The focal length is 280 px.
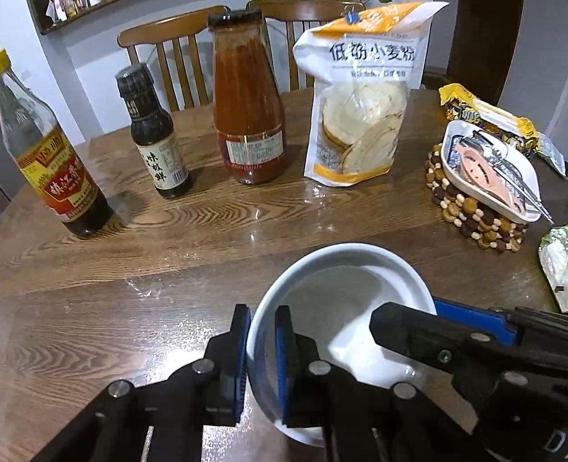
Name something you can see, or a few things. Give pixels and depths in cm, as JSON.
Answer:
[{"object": "tall red sauce bottle", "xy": [247, 99], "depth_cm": 22.6}, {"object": "small dark soy bottle", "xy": [153, 134], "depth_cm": 23.5}, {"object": "yellow-capped vinegar bottle", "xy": [42, 152], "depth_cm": 17.7}, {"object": "beaded trivet", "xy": [473, 219], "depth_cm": 25.3}, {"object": "round wooden table", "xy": [97, 291], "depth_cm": 23.1}, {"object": "flour bag", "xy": [362, 99], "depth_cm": 22.5}]

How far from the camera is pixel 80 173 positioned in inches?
9.16

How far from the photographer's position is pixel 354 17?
18.6cm

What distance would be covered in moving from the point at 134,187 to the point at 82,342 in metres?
0.21

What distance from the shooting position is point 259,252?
0.26 meters

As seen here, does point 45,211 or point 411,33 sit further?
point 45,211

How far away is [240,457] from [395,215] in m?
0.27

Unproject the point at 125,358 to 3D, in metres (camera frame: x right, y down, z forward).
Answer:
(-0.137, 0.110, 0.191)

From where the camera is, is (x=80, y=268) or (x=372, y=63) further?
(x=80, y=268)

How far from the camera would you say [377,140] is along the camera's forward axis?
255mm

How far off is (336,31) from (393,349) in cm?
23.9

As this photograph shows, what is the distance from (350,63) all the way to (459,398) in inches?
11.86

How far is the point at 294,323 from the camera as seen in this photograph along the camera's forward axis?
0.13 meters

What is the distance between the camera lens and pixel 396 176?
0.32m

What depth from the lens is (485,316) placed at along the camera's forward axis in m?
0.09

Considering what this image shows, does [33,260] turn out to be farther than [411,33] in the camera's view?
Yes

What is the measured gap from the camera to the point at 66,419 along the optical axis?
147 millimetres

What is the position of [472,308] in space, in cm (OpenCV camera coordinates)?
(8.8, 3.4, 10.1)
